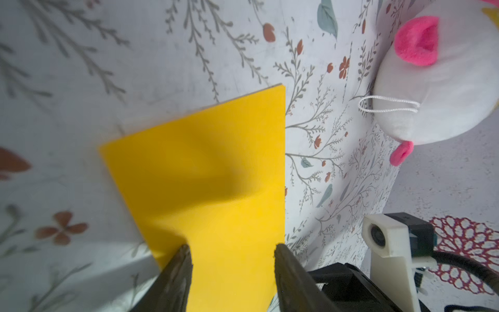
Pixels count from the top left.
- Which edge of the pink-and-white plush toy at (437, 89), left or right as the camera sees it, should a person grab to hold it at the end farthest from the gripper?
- Right
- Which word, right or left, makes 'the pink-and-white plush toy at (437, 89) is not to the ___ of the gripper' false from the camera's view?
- Right
